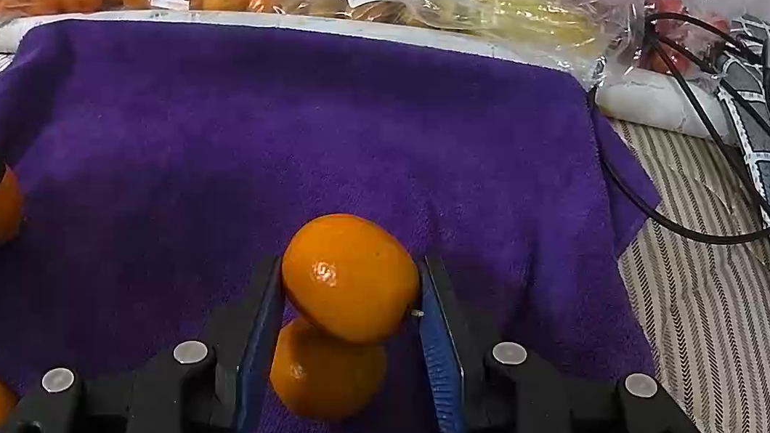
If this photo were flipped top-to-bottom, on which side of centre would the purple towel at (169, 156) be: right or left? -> Left.
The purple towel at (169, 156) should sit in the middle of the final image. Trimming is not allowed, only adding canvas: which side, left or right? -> Left.
